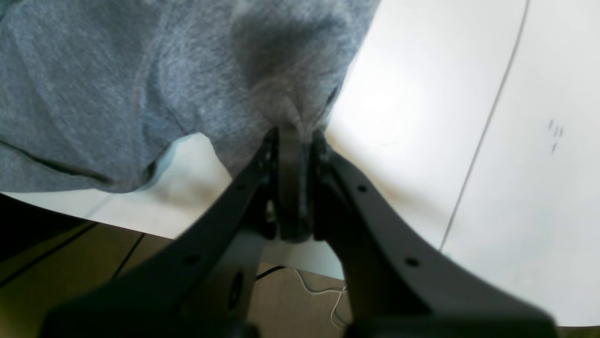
Query: Find the distance between pixel [419, 163] and the camera. [inches] Just the number.
Result: 5.7
Query: how far away is pixel [387, 43] from pixel [361, 54]
[inches] Just the number.
Result: 0.5
Query: What's the additional depth of pixel [202, 118] compared with pixel [360, 198]? [inches] Just the number.
Result: 2.0
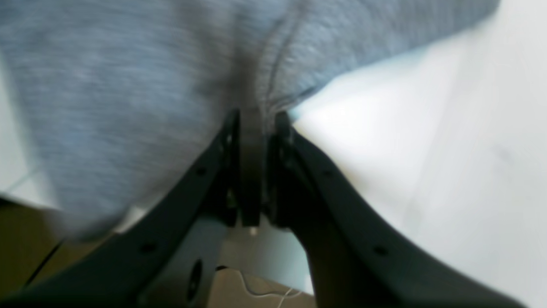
Query: Find the distance between pixel [514, 20] and the camera. [inches] Just the number.
Result: 5.4
Query: how far away is pixel [546, 127] from pixel [520, 223]
[inches] Just the number.
Result: 2.2
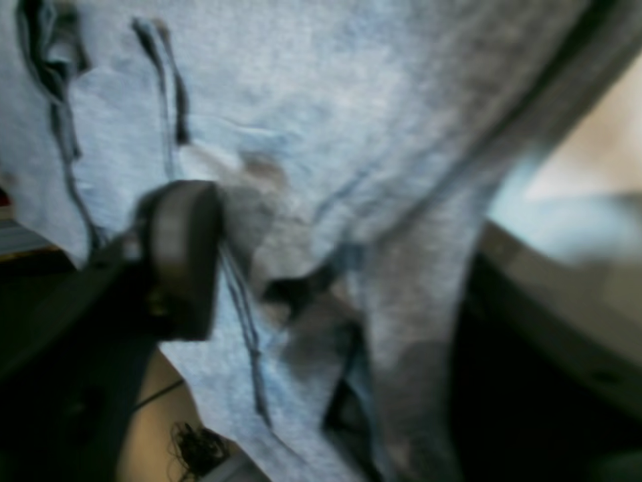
Query: Find the distance between pixel [617, 296] and the camera. [inches] Just the number.
Result: 2.9
Query: how far away is pixel [580, 242] from pixel [635, 323]
[inches] Just the number.
Result: 0.7
